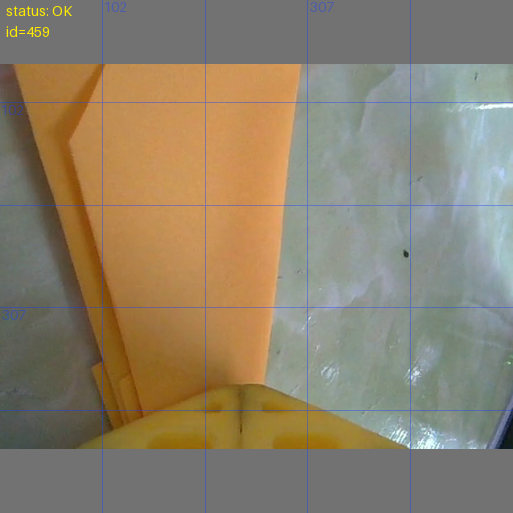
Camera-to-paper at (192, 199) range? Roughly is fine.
78mm
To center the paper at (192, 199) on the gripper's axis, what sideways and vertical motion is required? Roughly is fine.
9mm to the left; 41mm up
